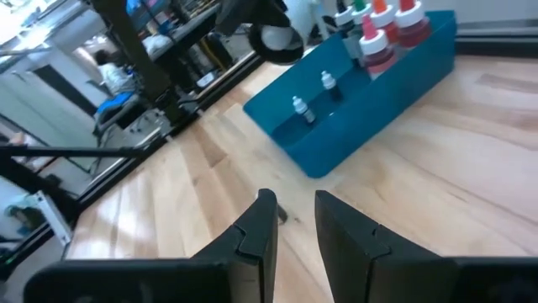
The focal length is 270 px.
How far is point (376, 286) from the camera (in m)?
0.057
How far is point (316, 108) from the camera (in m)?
0.446
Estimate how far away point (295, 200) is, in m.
0.329
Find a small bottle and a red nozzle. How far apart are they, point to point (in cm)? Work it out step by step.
Small bottle: pixel (329, 82), depth ≈ 41.0 cm
Red nozzle: pixel (368, 29), depth ≈ 29.1 cm
Offset across the image ≈ 3.2 cm
Depth offset = 41.0 − 29.1 = 11.9 cm
Straight-line distance = √(offset across the image² + depth offset²) = √(3.2² + 11.9²) = 12.3 cm
